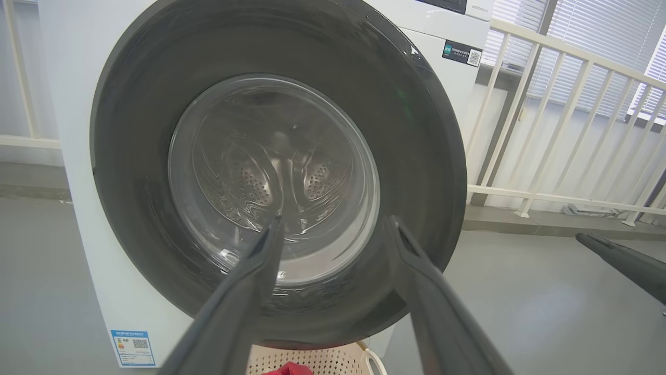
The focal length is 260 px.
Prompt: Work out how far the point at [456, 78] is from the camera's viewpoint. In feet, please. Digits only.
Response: 1.3

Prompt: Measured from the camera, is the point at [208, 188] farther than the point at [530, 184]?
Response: No

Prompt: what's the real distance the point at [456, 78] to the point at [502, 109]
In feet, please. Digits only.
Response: 4.3

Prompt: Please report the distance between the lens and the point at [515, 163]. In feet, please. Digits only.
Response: 5.0

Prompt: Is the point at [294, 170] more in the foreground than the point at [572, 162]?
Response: Yes

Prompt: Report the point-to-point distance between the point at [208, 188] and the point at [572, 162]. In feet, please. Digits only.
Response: 6.5

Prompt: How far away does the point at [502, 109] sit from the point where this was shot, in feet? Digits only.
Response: 4.6

